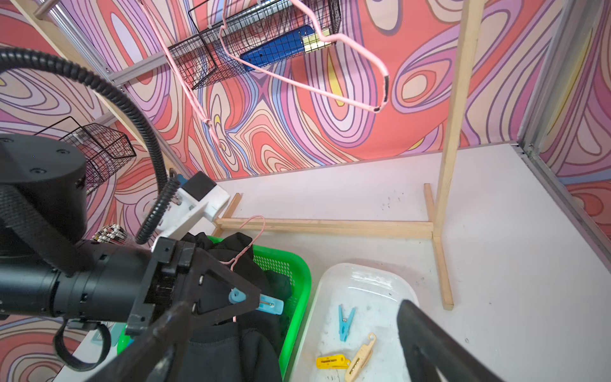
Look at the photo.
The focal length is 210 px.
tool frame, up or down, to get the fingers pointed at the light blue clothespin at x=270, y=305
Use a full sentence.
In the tool frame, the vertical direction toward the light blue clothespin at x=270, y=305 is down.

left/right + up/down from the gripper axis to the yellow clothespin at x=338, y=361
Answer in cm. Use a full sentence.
To line the gripper up with the yellow clothespin at x=338, y=361 in its own frame, it should move 7.1cm to the right and 30.8cm down.

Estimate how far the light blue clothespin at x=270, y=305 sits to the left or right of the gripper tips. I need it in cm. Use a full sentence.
Relative to the jaws, the side-to-side position of the light blue clothespin at x=270, y=305 is 2.8cm to the left.

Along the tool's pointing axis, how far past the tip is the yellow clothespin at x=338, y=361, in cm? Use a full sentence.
The along-axis distance from the fingertips to the yellow clothespin at x=338, y=361 works out to 13.8cm.

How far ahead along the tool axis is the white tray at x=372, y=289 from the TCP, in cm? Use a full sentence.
Measured along the approach axis, the fingertips are short of the white tray at x=372, y=289 by 23.5cm.

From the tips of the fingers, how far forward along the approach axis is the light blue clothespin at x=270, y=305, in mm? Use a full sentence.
Along where the gripper points, the separation between its tips and the light blue clothespin at x=270, y=305 is 94mm.

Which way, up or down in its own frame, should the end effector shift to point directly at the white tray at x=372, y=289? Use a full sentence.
To aim directly at the white tray at x=372, y=289, the end effector must shift, in its own frame, down.

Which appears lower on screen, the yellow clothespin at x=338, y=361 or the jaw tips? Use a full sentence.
In the shot, the yellow clothespin at x=338, y=361 appears lower than the jaw tips.

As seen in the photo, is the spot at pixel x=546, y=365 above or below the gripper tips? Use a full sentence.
In the photo, the spot at pixel x=546, y=365 is below the gripper tips.

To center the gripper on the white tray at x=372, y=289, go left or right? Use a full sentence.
To grasp the white tray at x=372, y=289, the jaws have to slide right.

